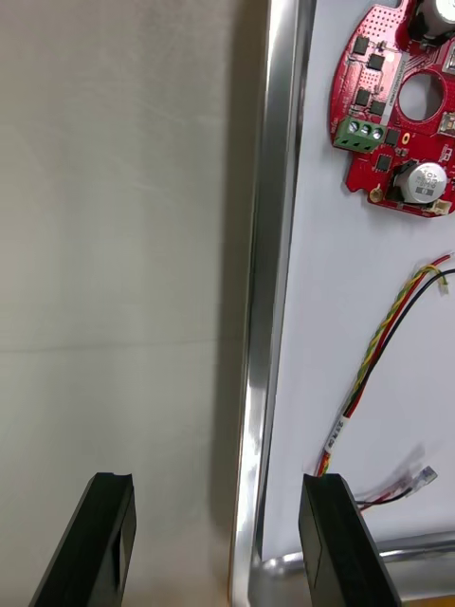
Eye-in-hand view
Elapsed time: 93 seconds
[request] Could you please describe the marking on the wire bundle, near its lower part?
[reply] It has a white label with small dark printing on it.
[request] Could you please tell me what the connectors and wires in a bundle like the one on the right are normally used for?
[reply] They are normally used to carry electrical power or signals between components.
[request] distance from the circuit board near (392, 115) to the point at (247, 276)? Answer in centimetres. Round it.
[reply] I'd say 9 cm.
[request] From where this photo was taken, how far away is the point at (27, 117)? Answer in centimetres. Round it.
[reply] Looks like 14 cm.
[request] Under 10 cm from the camera, the circuit board near (392, 115)? Yes or no?
[reply] No
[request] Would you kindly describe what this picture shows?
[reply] A gripper's two dark fingers are above a pale surface and a metal-edged tray holding a red circuit board and some coloured wires with connectors.
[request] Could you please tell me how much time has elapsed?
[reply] 93 seconds
[request] ok so the point at (289, 598) and the point at (247, 276), which one is further away from the camera in this shot
[reply] My answer is the point at (289, 598).
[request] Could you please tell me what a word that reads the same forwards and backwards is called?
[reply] A palindrome
